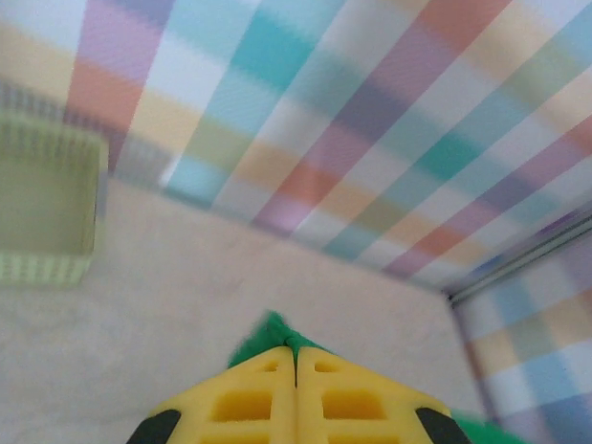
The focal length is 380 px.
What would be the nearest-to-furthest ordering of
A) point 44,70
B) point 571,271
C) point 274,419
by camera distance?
point 274,419, point 44,70, point 571,271

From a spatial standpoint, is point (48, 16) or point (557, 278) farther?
point (557, 278)

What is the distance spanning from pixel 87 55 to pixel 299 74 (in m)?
0.28

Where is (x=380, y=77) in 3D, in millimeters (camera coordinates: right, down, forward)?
(118, -204, 528)

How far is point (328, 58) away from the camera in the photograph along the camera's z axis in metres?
0.51

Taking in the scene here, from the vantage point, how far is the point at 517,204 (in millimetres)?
750

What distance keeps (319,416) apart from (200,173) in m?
0.62

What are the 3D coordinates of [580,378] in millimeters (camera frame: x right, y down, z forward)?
(549, 302, 718)

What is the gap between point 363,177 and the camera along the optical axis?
671 mm

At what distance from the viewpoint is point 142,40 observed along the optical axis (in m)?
0.47

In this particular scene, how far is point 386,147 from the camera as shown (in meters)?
0.62

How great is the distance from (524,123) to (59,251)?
71.4 cm

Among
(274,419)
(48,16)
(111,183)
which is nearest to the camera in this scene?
(274,419)

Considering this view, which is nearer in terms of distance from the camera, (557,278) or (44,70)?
(44,70)

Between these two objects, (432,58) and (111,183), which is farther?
(111,183)

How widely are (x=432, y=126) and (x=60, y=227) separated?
1.861 feet

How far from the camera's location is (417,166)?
660 mm

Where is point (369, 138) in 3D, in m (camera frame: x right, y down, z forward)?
(0.119, -0.135, 0.607)

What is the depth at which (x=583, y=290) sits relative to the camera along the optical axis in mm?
761

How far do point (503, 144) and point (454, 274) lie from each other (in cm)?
40.0

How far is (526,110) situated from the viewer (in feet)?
1.92

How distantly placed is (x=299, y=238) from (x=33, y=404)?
0.52 m

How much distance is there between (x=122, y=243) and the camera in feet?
1.79
